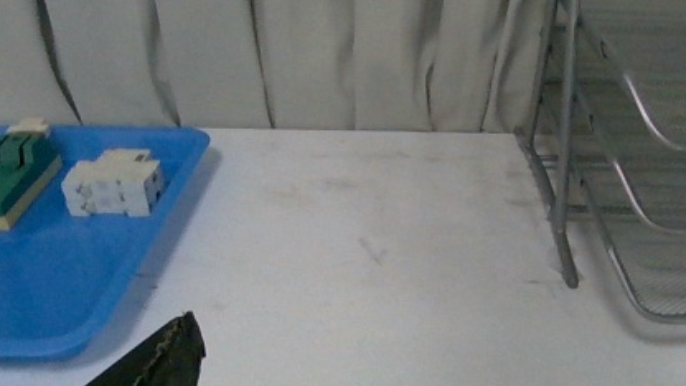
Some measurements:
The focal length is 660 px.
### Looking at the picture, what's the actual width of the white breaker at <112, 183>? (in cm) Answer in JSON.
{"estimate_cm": 8.5}

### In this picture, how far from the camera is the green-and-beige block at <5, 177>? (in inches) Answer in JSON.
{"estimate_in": 23.5}

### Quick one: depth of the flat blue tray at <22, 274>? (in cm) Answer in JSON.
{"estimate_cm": 52.3}

